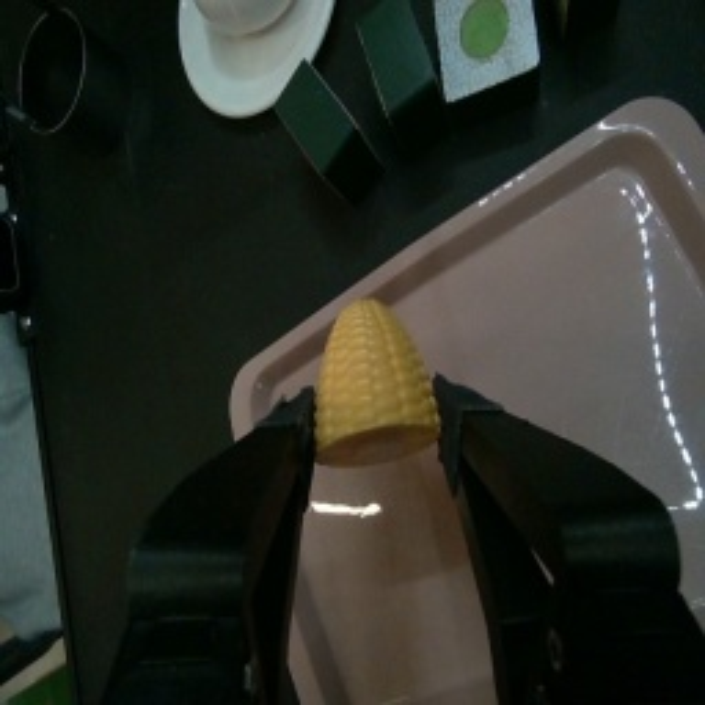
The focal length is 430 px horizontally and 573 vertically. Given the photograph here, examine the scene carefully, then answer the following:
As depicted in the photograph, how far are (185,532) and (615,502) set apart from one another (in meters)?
0.074

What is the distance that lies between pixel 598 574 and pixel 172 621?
0.230 ft

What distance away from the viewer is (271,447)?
101 millimetres

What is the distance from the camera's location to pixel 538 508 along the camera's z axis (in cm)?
7.8

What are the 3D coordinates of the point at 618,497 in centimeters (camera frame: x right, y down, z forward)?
(4.6, 1.9, 7.6)

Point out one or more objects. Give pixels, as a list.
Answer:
- desk [139,276]
- dark block [345,139]
- green-dot block [475,34]
- white dish [254,50]
- pink plate [579,359]

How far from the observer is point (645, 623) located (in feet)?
0.222

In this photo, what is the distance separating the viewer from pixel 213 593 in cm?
7.0

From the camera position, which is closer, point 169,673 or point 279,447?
point 169,673

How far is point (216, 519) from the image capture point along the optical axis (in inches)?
3.01

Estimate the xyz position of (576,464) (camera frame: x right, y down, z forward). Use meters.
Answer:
(0.045, 0.017, 0.086)

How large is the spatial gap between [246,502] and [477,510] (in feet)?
0.213

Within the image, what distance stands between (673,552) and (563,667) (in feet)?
0.076

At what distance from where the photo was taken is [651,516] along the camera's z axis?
73 millimetres

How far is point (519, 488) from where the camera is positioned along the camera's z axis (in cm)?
8.5

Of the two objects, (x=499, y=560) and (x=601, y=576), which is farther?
(x=499, y=560)

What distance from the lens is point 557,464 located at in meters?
0.087
